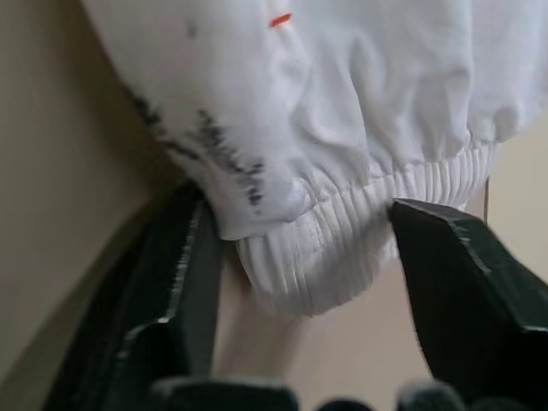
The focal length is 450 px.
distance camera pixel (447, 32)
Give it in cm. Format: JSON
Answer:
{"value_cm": 9.4}
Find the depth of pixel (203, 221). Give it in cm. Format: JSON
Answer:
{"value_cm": 7.2}
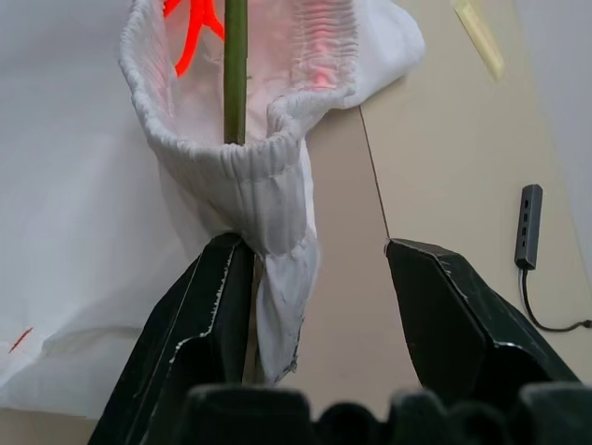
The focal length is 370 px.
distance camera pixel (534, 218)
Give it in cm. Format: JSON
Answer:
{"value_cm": 45.7}
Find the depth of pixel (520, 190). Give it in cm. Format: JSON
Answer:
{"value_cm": 48.0}
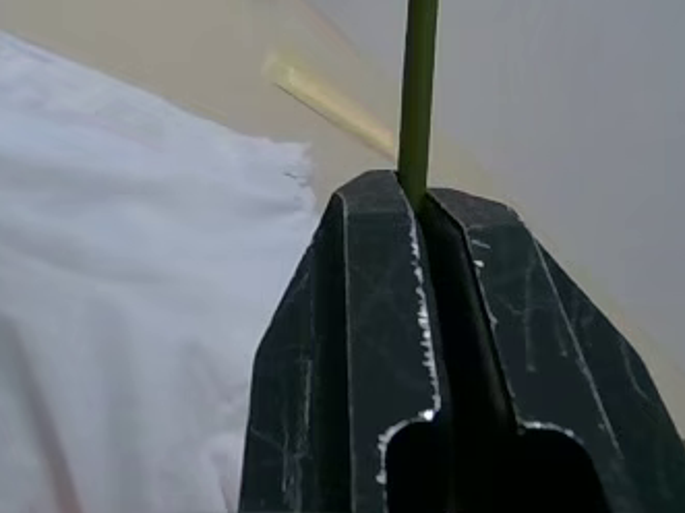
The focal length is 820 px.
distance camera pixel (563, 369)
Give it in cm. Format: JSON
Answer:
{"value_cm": 6.4}
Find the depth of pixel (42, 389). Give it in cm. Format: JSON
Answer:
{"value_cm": 24.5}
